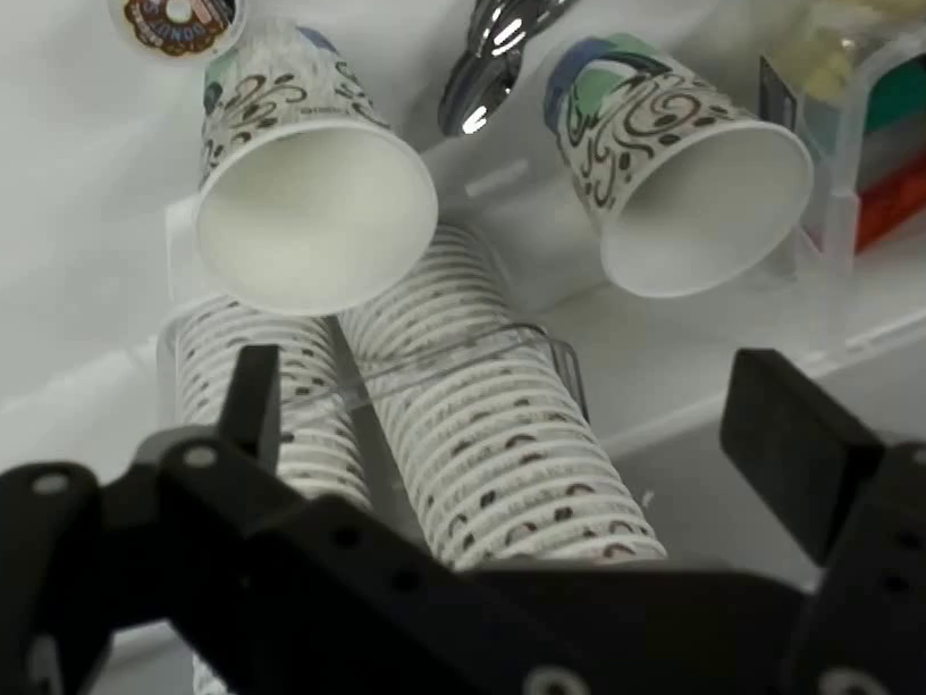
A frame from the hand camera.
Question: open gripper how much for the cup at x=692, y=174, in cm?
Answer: approximately 8.2 centimeters

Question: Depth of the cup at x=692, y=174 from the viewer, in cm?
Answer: approximately 34.6 centimeters

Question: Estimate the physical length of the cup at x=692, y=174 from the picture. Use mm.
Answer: approximately 116 millimeters

